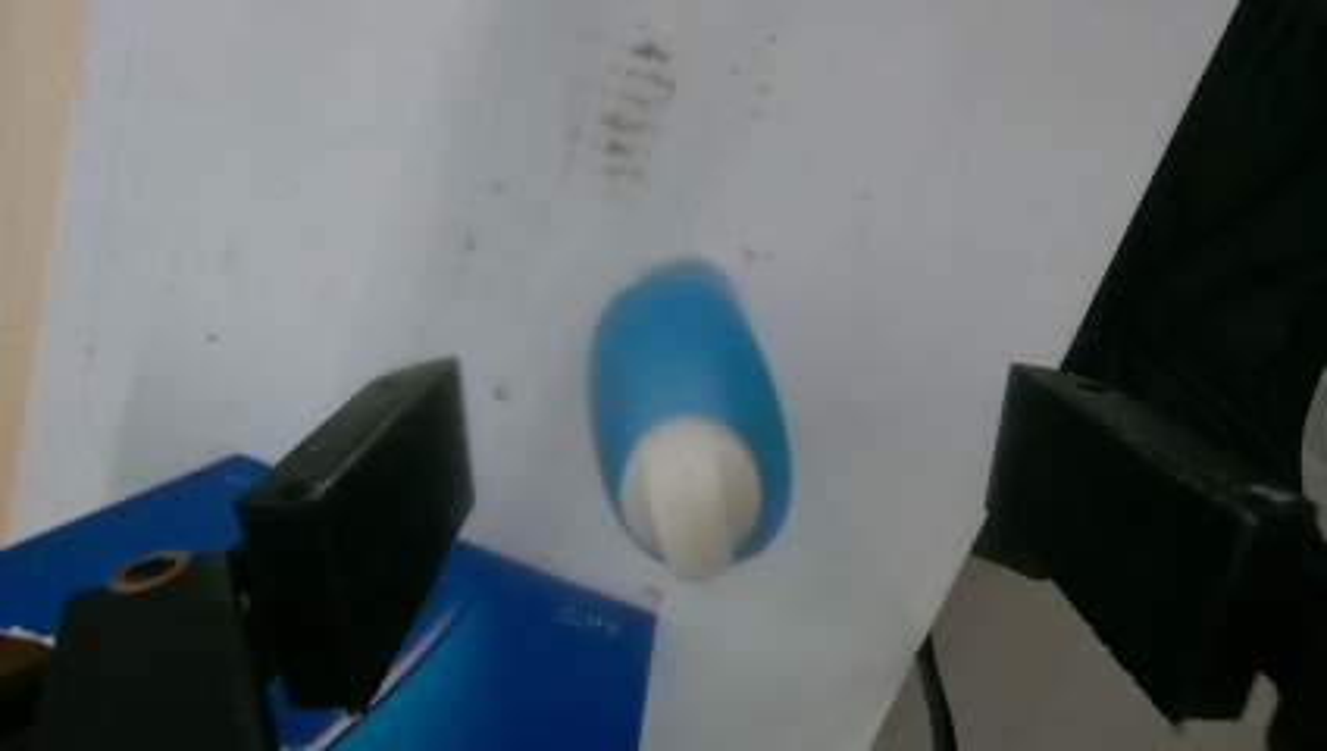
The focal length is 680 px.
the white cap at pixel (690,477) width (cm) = 3
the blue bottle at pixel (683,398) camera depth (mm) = 171
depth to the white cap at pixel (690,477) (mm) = 150
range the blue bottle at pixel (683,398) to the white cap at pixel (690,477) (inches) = 1
